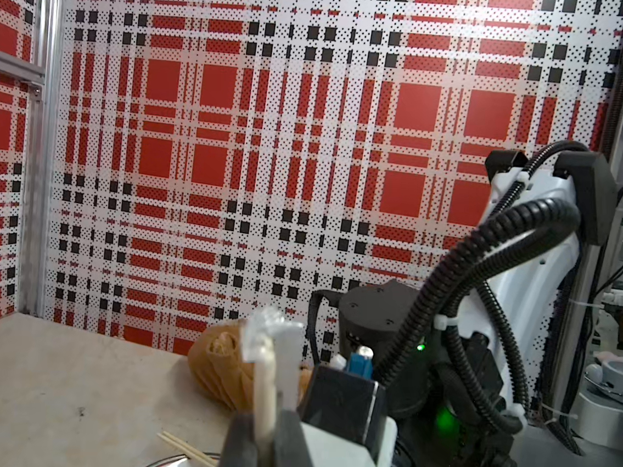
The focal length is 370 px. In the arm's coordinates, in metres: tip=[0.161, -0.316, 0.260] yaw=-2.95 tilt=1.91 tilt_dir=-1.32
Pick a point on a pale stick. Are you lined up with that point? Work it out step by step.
Pale stick: at (265, 393)
Spot straight below the gripper: (262, 432)
Gap right in the image ≈ -0.001 m
Gap up in the image ≈ -0.011 m, after correcting for the viewing angle (in raw pixels, the point is above the landing spot)
Image right, in the arm's axes = (cos(yaw), sin(yaw)) = (cos(-2.95), sin(-2.95)) = (-0.982, -0.190)
Image up, in the arm's axes = (-sin(yaw), cos(yaw)) = (0.190, -0.982)
Move = gap right · image right + gap up · image up = -0.001 · (-0.982, -0.190) + (-0.011) · (0.190, -0.982) = (-0.001, 0.011) m
Target = tip + move = (0.161, -0.316) + (-0.001, 0.011) = (0.160, -0.305) m
Length of the move = √((-0.001)² + 0.011²) = 0.011 m
Lined up (within 0.02 m)? 0.011 < 0.02, so yes
